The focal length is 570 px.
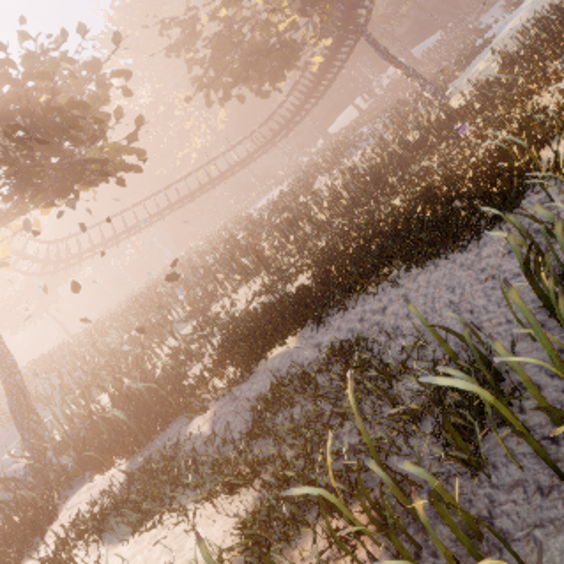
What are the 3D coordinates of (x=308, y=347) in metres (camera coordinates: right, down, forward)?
(0.50, 1.01, 9.78)

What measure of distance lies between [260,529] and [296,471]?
3.87 ft

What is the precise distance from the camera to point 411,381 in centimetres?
671

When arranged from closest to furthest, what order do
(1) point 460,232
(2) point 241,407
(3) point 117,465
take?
(1) point 460,232 < (2) point 241,407 < (3) point 117,465

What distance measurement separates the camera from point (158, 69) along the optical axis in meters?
61.5

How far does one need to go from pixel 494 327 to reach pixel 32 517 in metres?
10.3

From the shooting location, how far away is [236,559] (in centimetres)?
647

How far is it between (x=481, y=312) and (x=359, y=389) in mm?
1766

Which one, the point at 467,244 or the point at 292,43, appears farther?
the point at 292,43

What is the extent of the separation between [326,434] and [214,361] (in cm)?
702

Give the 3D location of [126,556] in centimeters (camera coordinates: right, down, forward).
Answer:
(-201, 356, 869)

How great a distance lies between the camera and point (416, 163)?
68.7 ft

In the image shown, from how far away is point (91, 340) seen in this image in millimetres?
28474

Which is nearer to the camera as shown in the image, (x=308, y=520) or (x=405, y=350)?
(x=308, y=520)

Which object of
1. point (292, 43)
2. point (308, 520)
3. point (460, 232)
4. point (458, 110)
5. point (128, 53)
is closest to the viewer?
point (308, 520)

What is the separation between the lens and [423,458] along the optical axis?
535 cm

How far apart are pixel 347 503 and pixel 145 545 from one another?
4.00m

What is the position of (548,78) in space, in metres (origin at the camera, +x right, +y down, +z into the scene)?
(7.68, -5.80, 14.75)

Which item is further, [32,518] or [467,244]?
[32,518]

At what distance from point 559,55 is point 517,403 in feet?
48.6

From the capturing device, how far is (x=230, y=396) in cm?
1148

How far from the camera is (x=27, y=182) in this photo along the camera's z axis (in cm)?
1505

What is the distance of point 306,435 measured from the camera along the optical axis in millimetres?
7002
